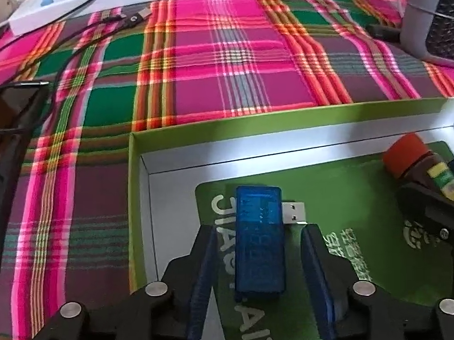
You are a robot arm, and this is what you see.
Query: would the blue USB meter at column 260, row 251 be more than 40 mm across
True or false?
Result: false
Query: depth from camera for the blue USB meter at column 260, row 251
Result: roughly 4.7 in
